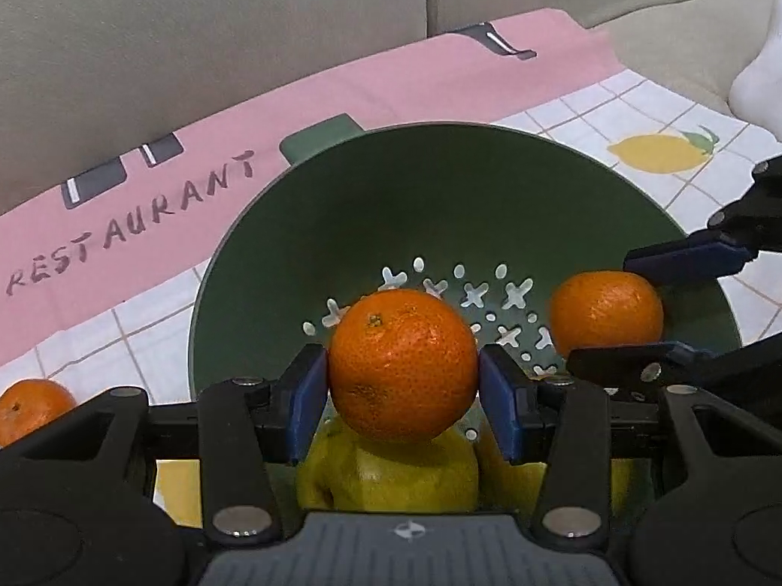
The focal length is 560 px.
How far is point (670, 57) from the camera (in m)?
0.49
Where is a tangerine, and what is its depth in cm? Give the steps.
Pixel: (404, 351)
Endpoints: (403, 288), (403, 442)
Apparent size = 442 - 288 = 154 px
Physical size ≈ 4.1 cm
Distance = focal length · physical size / apparent size = 560 · 4.1 / 154 = 14.9 cm
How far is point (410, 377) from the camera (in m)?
0.14
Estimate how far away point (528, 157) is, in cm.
24.0
